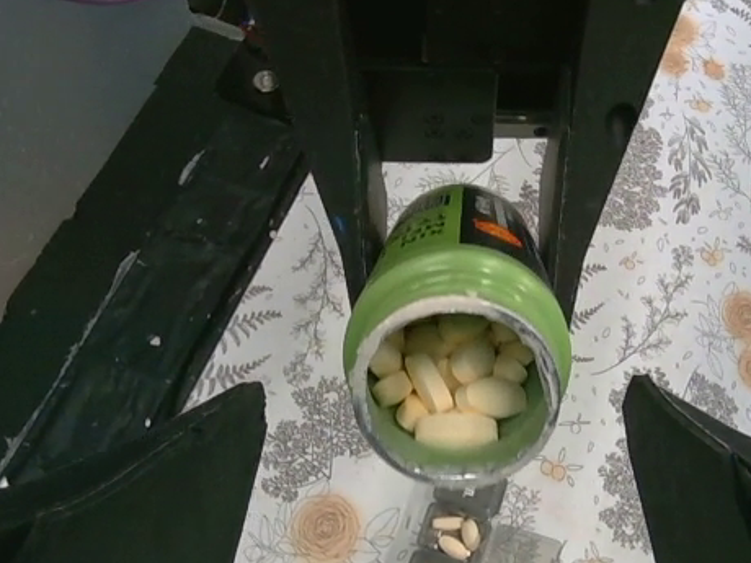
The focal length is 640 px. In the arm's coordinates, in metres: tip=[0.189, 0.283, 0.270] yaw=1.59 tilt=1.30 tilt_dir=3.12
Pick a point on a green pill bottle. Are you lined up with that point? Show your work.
Green pill bottle: pixel (459, 255)
Where the gripper would land if lowered straight down: (445, 397)
Gap right in the image ≈ -0.002 m
Gap up in the image ≈ 0.020 m
Image right, in the arm's axes = (cos(yaw), sin(yaw)) = (cos(1.59), sin(1.59)) = (-0.019, 1.000)
Image up, in the arm's axes = (-sin(yaw), cos(yaw)) = (-1.000, -0.019)
Move = gap right × image right + gap up × image up = -0.002 × (-0.019, 1.000) + 0.020 × (-1.000, -0.019) = (-0.020, -0.002) m
New position = tip + move = (0.189, 0.283) + (-0.020, -0.002) = (0.169, 0.281) m
Length of the move = √((-0.020)² + (-0.002)²) = 0.02010 m
Lined up (within 0.02 m)? 0.02010 ≥ 0.02, so no
